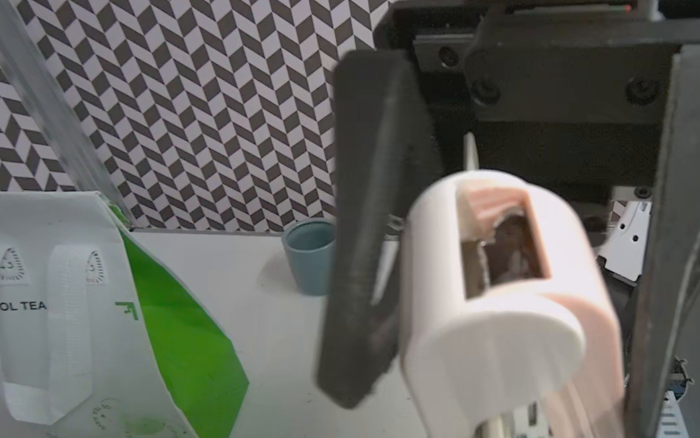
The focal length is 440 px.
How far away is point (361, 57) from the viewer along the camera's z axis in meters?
0.13

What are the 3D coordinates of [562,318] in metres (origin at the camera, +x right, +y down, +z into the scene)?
(0.033, 0.015, 0.064)

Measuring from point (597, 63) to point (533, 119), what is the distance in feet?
0.08

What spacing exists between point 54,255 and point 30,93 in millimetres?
457

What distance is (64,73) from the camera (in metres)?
0.80

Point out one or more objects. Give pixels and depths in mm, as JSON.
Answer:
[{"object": "green-and-white bag", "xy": [151, 341], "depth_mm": 419}]

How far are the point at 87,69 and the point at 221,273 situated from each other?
317 mm

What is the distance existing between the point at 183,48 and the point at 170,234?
0.25m

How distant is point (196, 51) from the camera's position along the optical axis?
72.9cm

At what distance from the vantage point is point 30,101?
784 mm

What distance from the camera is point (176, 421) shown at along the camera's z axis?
44.6 centimetres

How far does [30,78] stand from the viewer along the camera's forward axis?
78.2 centimetres

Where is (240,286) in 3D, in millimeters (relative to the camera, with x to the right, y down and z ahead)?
(-137, 91, 681)

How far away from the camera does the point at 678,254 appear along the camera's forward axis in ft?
0.23

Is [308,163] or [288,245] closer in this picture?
[288,245]

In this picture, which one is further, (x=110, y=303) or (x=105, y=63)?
(x=105, y=63)

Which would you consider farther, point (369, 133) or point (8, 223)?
point (8, 223)

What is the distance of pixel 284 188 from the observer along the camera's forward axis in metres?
0.82
